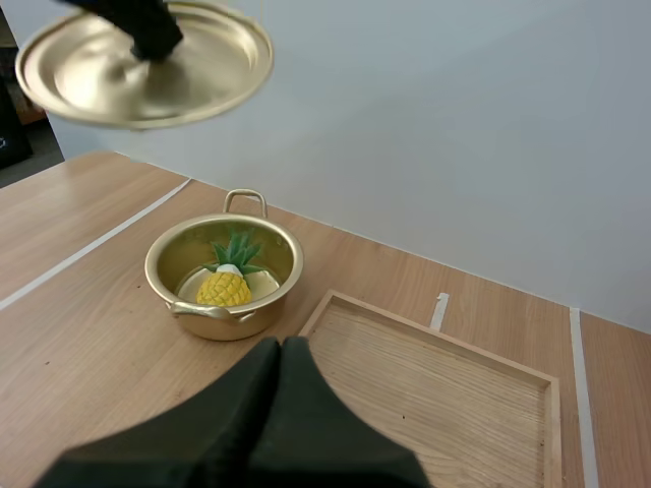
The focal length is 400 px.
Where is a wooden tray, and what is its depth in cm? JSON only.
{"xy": [478, 416], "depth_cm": 37.7}
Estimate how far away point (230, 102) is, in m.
0.262
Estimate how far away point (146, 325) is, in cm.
43.1
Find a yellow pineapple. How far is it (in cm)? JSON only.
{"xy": [225, 289], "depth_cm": 40.3}
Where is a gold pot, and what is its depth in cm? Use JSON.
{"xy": [177, 254], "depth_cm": 45.9}
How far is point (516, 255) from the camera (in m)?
0.511
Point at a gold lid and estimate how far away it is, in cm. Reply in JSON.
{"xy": [77, 70], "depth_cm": 26.5}
